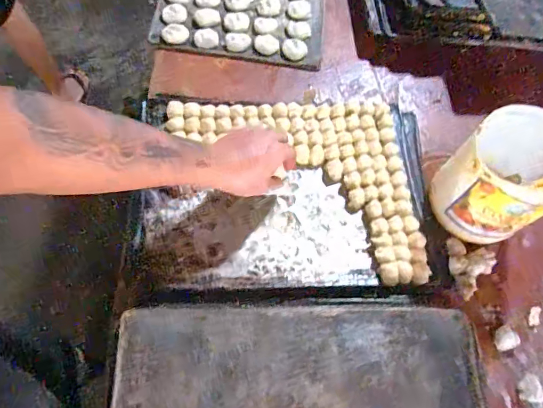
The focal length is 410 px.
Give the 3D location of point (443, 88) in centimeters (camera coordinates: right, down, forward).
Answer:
(32.2, -21.6, 78.2)

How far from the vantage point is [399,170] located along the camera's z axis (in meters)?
0.665

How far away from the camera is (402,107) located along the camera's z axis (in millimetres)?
791

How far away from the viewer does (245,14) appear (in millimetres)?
820

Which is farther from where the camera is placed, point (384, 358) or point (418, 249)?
point (418, 249)

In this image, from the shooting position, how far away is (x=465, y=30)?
77.2 centimetres

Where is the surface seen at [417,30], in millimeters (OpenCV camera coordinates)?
(274, -326, 787)

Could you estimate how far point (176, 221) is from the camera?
611 mm

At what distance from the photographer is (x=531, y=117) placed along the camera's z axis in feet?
1.859

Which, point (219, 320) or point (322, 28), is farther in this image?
point (322, 28)

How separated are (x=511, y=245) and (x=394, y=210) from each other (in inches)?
7.39

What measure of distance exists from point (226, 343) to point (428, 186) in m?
0.410

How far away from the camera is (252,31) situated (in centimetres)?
80.3

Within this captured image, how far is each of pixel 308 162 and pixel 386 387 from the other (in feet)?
1.148

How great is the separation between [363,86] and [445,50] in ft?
0.550

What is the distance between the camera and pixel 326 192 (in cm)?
66.4

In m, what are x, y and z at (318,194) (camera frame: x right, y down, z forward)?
(0.075, -0.014, 0.662)

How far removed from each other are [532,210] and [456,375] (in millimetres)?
230

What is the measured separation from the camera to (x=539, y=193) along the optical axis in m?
0.507

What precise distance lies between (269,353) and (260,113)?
0.383 m

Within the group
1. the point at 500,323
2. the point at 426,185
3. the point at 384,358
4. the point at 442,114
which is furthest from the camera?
the point at 442,114

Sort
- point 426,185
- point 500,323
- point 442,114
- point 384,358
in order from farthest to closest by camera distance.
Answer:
point 442,114, point 426,185, point 500,323, point 384,358

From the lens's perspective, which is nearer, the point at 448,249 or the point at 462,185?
the point at 462,185
